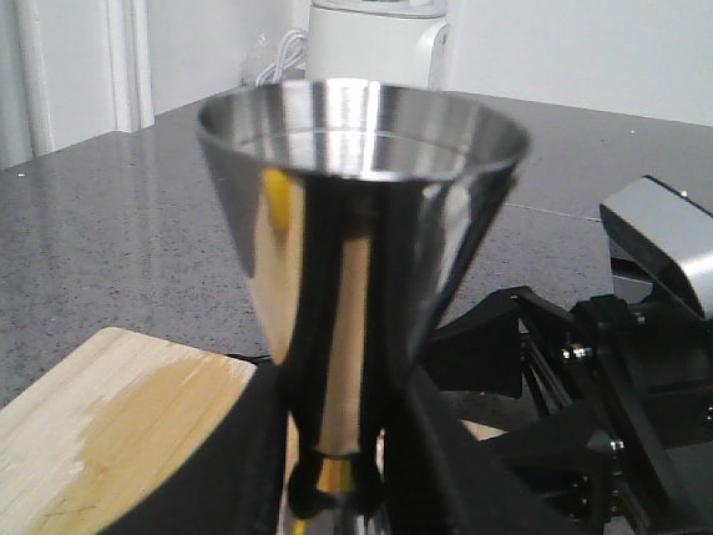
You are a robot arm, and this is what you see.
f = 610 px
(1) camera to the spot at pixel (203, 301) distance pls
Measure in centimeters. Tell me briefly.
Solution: Approximately 45.9 centimetres.
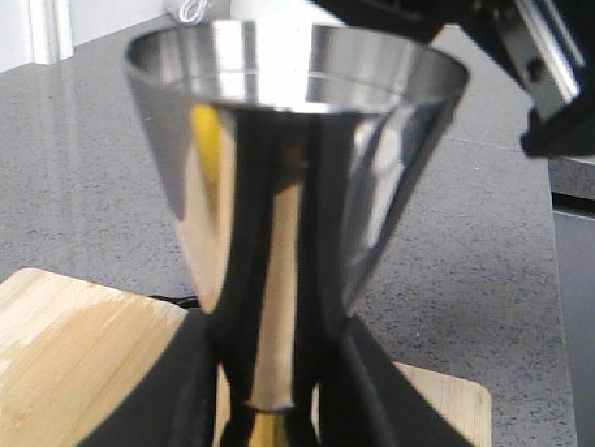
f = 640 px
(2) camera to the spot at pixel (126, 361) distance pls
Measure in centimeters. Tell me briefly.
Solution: Approximately 32.9 centimetres.
